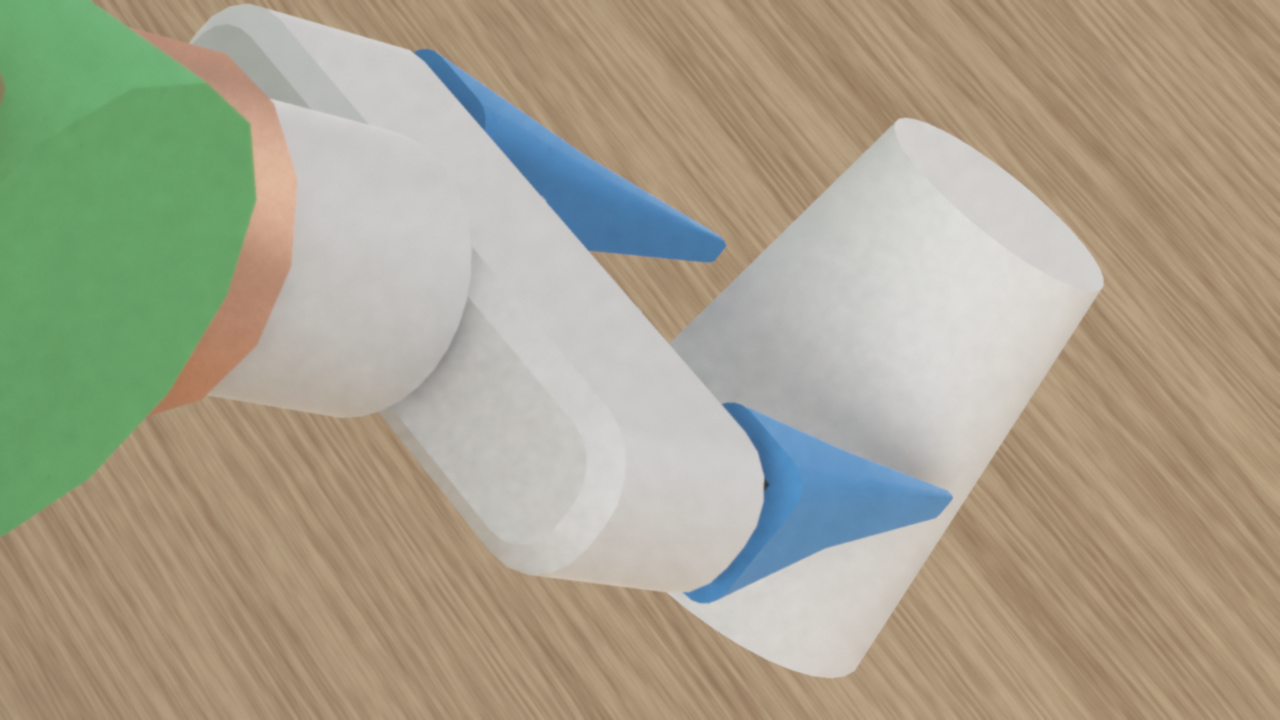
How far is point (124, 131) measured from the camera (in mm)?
612

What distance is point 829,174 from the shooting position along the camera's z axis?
2.544 m

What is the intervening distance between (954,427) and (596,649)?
4.463ft

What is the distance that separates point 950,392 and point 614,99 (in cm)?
171.4

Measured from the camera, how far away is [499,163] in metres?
0.793

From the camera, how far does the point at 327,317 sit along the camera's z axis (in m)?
0.706

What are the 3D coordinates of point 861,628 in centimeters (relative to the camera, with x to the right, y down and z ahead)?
(4.9, 5.9, 88.4)

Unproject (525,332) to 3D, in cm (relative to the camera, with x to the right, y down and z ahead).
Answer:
(-2.1, -0.5, 73.2)

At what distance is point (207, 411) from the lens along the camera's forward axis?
2.292 m

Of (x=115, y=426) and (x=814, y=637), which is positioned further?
(x=814, y=637)

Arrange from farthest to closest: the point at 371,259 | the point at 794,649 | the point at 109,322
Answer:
the point at 794,649, the point at 371,259, the point at 109,322

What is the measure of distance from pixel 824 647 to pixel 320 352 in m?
0.205

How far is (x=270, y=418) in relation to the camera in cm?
229.7

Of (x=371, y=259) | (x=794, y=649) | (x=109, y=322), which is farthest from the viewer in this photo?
(x=794, y=649)

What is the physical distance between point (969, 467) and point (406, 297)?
0.195 metres

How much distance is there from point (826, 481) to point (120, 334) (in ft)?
0.594

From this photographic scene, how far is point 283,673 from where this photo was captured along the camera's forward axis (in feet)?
7.080

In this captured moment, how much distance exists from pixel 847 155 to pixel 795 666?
169.8 cm

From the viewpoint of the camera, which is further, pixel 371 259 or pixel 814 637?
pixel 814 637

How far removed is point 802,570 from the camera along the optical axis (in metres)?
0.866

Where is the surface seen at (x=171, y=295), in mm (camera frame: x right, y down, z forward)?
(-76, -11, 653)

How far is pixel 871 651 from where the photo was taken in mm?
2248

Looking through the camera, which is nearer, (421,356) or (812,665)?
(421,356)
